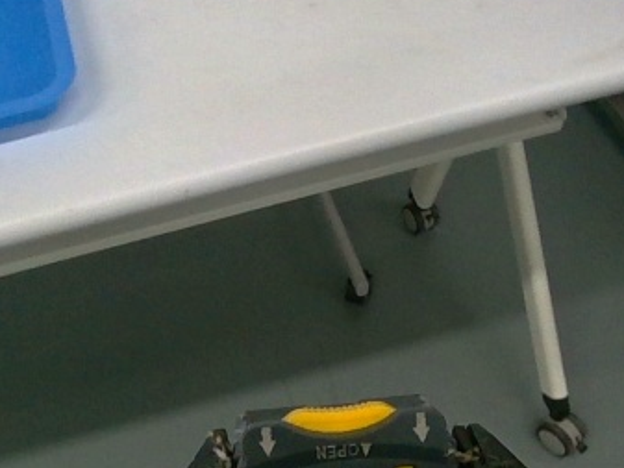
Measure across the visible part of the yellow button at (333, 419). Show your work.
Actual size ≈ 1.2 cm
Endpoints: (290, 423), (391, 414)
Size in the image = √((391 − 290)² + (423 − 414)²) = 101 px
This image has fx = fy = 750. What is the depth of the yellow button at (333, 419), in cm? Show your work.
Distance from the camera = focal length × actual size ÷ size in the image = 750 × 1.2 ÷ 101 = 8.9 cm
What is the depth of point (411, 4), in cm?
60.3
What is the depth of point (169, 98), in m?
0.55
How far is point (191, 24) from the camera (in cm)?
60.2
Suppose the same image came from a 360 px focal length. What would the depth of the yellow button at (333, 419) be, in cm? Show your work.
Distance from the camera = focal length × actual size ÷ size in the image = 360 × 1.2 ÷ 101 = 4.3 cm
